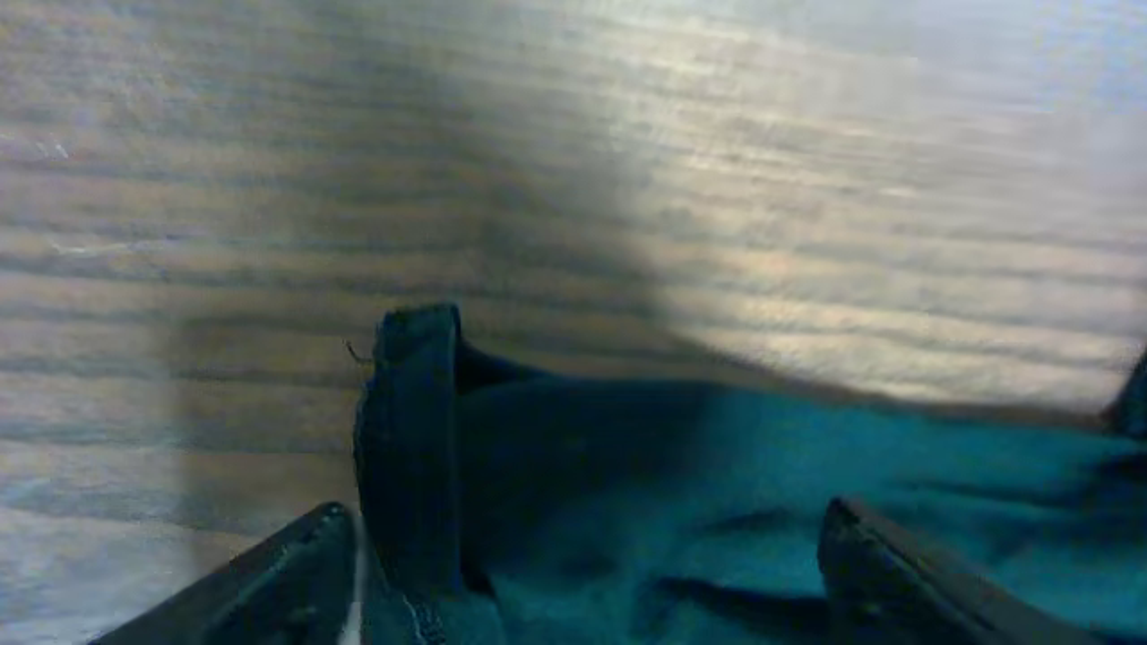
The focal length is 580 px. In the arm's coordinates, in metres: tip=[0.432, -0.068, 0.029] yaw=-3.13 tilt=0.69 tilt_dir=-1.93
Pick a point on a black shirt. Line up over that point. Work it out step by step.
Black shirt: pixel (753, 502)
Spot straight below the gripper: (527, 502)
Error right in the picture ≈ 0.058 m
Error up in the picture ≈ -0.001 m
Picture right, in the arm's axes = (cos(yaw), sin(yaw)) = (cos(-3.13), sin(-3.13)) = (-1.000, -0.012)
Picture up, in the arm's axes = (-sin(yaw), cos(yaw)) = (0.012, -1.000)
Move = error right * picture right + error up * picture up = 0.058 * (-1.000, -0.012) + (-0.001) * (0.012, -1.000) = (-0.058, 0.000) m
Target = tip + move = (0.432, -0.068) + (-0.058, 0.000) = (0.374, -0.068) m
Length of the move = sqrt((-0.058)^2 + 0.000^2) = 0.058 m
Lined up already (within 0.02 m)? 0.058 >= 0.02, so no
